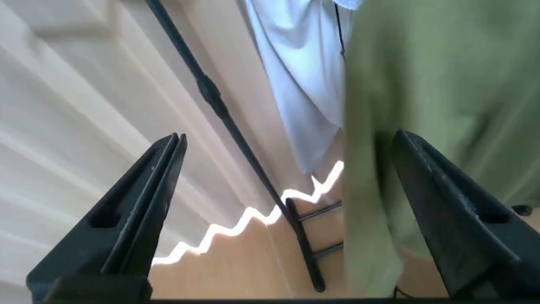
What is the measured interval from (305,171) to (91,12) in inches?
30.15

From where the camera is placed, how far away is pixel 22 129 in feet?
2.077

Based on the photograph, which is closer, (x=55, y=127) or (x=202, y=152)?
(x=55, y=127)

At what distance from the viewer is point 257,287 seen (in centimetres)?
111.1

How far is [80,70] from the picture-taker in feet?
1.931

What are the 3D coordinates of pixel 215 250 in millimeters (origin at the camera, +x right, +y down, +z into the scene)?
(-246, 442, 1261)

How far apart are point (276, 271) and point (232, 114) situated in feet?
2.205

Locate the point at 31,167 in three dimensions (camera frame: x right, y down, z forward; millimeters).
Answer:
(-609, 40, 707)

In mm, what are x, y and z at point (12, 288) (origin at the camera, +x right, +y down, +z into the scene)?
(-973, 518, 1047)

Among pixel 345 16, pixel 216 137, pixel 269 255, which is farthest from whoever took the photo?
pixel 269 255

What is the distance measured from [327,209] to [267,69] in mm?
723

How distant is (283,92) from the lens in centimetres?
75.9

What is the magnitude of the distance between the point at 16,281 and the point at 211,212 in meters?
0.740

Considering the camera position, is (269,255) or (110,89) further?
(269,255)

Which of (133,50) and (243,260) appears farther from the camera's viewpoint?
(243,260)

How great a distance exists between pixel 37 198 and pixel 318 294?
3.147 ft

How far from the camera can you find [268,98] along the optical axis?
2.628ft

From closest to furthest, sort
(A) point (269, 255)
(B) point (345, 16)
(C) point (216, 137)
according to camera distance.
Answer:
(B) point (345, 16), (C) point (216, 137), (A) point (269, 255)

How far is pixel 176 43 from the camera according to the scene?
18.74 inches

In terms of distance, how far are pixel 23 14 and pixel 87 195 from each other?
524 mm

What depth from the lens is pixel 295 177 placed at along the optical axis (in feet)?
3.790

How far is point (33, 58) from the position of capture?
536mm

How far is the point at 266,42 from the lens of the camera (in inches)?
25.44
